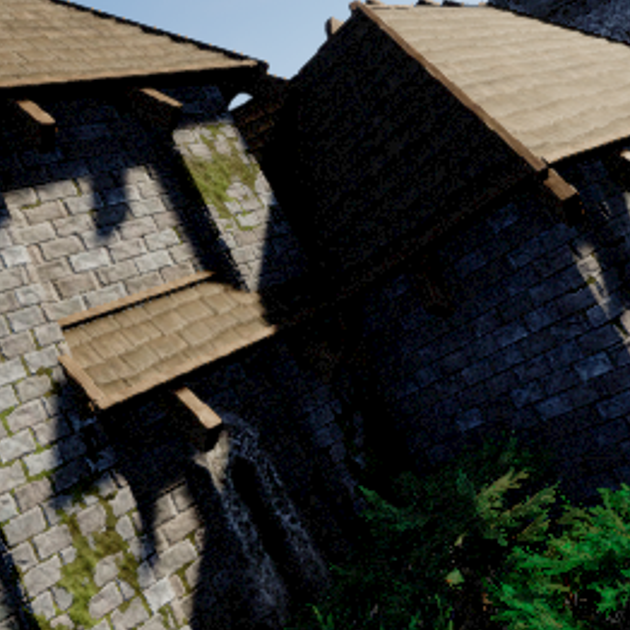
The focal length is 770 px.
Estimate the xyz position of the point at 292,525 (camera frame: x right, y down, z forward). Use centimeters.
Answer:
(-18, 182, 747)

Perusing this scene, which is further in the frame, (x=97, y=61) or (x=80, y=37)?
(x=80, y=37)

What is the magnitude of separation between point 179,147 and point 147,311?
1887 millimetres

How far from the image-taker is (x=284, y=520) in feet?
24.4

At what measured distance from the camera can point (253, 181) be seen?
28.3 ft

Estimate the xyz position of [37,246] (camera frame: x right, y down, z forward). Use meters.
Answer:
(-2.51, -0.68, 7.17)

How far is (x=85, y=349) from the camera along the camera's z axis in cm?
692

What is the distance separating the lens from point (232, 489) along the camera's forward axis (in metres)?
7.26

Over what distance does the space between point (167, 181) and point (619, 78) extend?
18.3 ft

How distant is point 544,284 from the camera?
22.4 feet

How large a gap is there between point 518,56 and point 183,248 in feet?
14.8

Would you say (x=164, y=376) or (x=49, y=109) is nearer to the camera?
(x=164, y=376)

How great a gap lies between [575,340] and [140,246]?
4241mm

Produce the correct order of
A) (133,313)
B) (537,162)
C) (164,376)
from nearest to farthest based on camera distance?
(537,162) → (164,376) → (133,313)

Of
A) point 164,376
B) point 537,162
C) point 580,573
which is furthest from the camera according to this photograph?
point 164,376

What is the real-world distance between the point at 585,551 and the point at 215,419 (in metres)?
3.02

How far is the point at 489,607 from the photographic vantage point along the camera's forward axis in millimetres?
6471

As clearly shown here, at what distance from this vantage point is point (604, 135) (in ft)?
22.7

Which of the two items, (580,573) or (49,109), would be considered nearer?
(580,573)

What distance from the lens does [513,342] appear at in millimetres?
7278

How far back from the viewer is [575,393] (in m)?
6.98

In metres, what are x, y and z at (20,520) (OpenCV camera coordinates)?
(-2.13, 1.42, 6.15)

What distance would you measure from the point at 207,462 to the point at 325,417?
136cm
